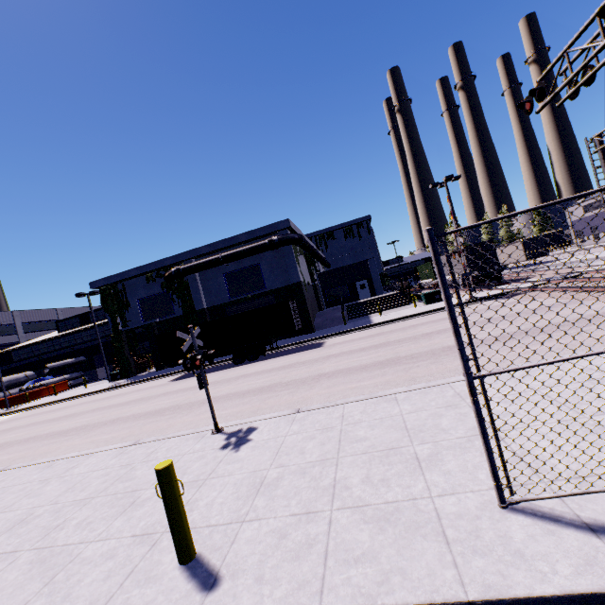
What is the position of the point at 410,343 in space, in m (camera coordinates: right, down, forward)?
(4.94, 1.88, 13.80)

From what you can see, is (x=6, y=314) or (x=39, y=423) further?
(x=6, y=314)

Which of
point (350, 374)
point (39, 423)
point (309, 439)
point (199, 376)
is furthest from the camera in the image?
point (39, 423)

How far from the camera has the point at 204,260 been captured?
28375 mm

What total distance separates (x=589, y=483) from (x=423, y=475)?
1731 mm

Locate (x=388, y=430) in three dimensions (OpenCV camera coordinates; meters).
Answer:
(1.61, 2.38, 5.61)

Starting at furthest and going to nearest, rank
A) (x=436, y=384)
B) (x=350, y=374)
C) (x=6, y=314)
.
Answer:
(x=6, y=314) → (x=350, y=374) → (x=436, y=384)

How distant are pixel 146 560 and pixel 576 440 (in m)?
5.80

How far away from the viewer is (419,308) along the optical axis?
2491 centimetres

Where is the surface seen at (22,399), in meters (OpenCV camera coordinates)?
(-32.89, 11.37, 35.50)

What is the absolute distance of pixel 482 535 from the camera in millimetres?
2984

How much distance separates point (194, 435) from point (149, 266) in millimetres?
26012

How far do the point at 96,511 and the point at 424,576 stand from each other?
5679 millimetres

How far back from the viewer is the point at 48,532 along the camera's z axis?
518 centimetres

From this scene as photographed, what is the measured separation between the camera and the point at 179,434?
28.1 feet

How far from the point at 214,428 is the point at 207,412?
10.4 feet

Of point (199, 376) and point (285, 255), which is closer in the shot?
point (199, 376)

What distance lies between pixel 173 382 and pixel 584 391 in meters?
22.0

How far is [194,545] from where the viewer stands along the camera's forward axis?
12.4ft

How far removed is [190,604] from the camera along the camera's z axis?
121 inches

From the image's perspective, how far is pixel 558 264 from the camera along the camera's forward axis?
34031 millimetres

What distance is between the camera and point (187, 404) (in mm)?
13445

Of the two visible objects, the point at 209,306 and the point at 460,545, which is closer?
the point at 460,545
